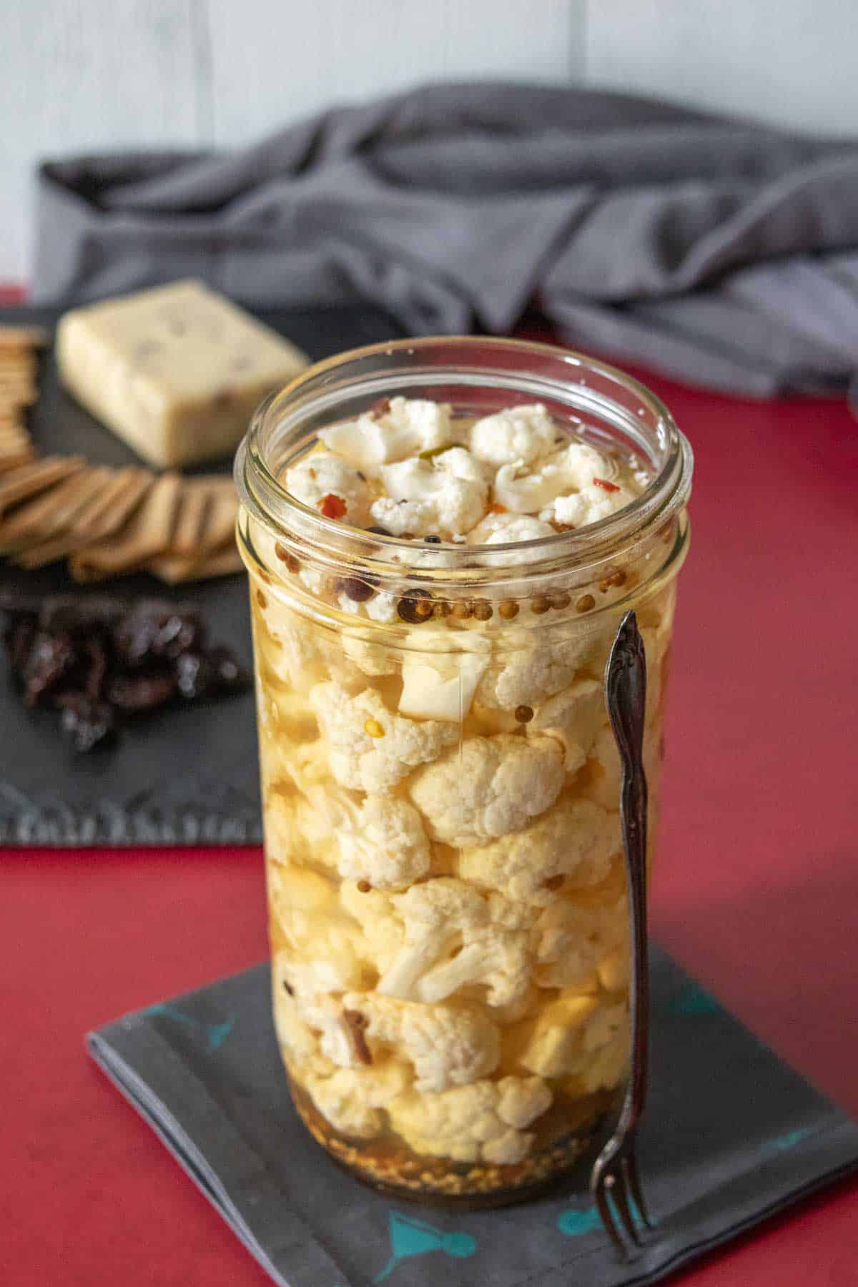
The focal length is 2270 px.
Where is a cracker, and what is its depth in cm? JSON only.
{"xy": [94, 518], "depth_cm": 72.9}
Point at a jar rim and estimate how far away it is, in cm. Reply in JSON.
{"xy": [458, 556], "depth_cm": 40.9}
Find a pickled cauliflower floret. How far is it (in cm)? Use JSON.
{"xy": [472, 1120], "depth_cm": 46.5}
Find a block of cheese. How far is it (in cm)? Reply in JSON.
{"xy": [172, 368], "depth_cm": 81.1}
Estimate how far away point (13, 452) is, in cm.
76.2
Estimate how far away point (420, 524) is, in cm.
43.3
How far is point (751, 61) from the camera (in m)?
0.908
